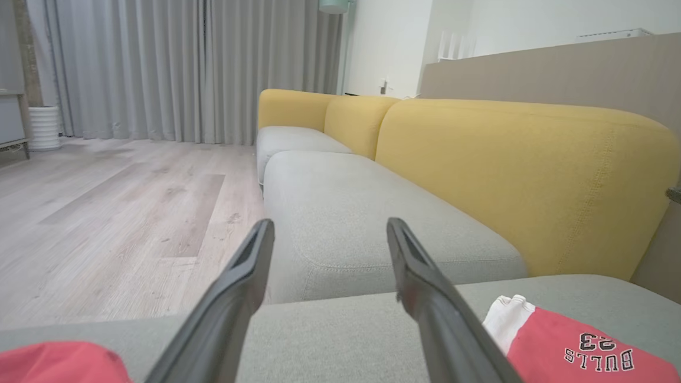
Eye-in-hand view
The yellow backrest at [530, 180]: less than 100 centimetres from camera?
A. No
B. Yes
B.
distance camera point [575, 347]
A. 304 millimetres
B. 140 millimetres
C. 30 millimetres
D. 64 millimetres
A.
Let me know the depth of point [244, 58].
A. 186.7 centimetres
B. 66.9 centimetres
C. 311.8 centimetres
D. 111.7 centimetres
C.
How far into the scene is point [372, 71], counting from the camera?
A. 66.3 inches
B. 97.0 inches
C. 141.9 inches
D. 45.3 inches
B.
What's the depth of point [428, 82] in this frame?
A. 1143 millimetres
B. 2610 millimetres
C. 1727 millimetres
C.
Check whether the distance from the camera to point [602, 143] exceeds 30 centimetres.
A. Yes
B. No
A.
